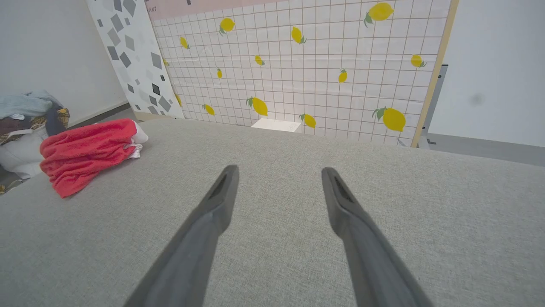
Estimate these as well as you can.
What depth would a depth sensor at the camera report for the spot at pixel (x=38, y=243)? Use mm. 262
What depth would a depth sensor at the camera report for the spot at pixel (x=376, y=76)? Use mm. 737
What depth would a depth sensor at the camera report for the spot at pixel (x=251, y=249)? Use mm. 223
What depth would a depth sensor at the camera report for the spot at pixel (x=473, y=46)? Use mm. 710
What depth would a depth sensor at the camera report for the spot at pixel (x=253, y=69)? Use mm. 933
